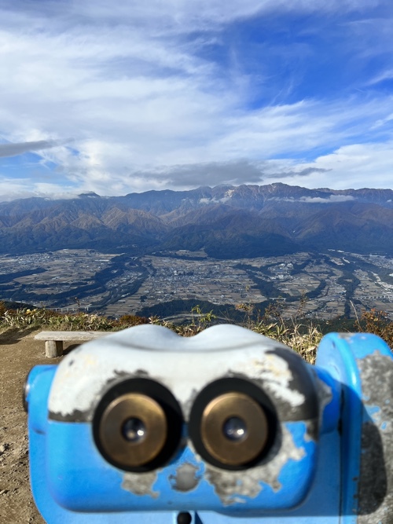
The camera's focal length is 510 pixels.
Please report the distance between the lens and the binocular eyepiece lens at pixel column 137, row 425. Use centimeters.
It's roughly 32.2 cm from the lens.
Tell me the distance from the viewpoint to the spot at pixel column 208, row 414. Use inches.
I'd say 12.5 in.
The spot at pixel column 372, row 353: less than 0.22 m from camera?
nope
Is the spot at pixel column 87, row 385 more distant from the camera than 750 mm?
nope
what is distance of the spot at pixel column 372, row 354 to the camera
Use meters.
The camera is 0.378 m from the spot at pixel column 372, row 354.
